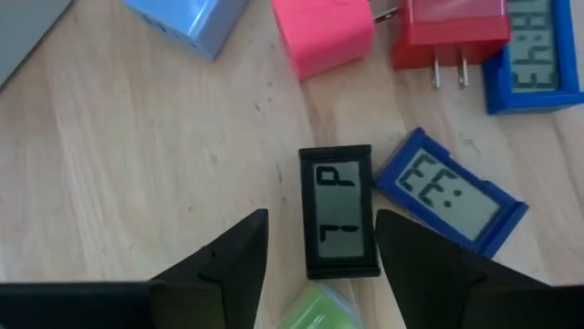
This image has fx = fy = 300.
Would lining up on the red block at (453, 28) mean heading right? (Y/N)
Y

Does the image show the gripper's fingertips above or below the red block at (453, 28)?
The gripper's fingertips appear below the red block at (453, 28) in the image.

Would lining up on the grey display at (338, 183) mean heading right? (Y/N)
Y

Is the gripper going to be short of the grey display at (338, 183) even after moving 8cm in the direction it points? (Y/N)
N

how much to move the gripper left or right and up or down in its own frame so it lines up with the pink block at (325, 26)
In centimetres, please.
It's 0.3cm right and 6.8cm up in the gripper's frame.

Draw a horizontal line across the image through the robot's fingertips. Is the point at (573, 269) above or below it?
The point at (573, 269) appears below the robot's fingertips in the image.

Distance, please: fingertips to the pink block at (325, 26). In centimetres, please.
Roughly 7.9cm.

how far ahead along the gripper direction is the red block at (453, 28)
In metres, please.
Looks like 0.040m.

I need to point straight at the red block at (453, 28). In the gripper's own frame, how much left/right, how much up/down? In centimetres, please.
In the gripper's frame, pointing the fingers straight at the red block at (453, 28) calls for a shift of 5.7cm right and 6.8cm up.

